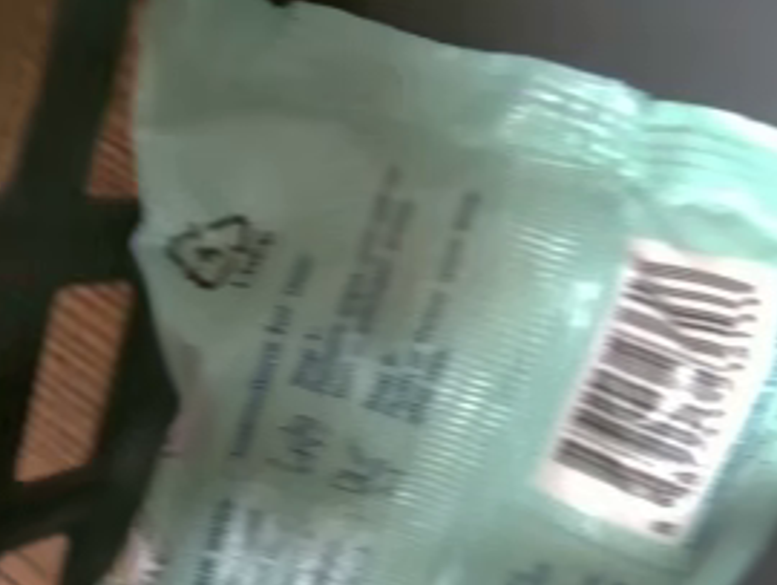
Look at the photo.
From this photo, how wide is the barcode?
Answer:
0.6 inches
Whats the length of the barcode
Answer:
1.1 inches
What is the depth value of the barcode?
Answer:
3.6 inches
